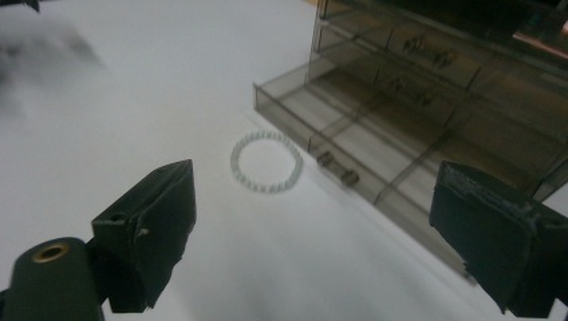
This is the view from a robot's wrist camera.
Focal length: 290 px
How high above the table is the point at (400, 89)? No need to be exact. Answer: 5 centimeters
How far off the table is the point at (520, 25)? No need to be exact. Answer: 8 centimeters
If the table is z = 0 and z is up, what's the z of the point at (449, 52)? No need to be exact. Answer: 9 centimeters
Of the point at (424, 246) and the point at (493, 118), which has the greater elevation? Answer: The point at (493, 118)
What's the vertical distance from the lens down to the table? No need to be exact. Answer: 18 centimeters
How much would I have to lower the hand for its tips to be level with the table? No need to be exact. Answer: 10 centimeters
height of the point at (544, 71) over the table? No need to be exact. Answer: 10 centimeters
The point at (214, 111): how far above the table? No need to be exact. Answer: 0 centimeters
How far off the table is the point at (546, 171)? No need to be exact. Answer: 5 centimeters
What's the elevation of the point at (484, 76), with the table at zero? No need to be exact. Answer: 9 centimeters
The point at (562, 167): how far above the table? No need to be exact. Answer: 5 centimeters
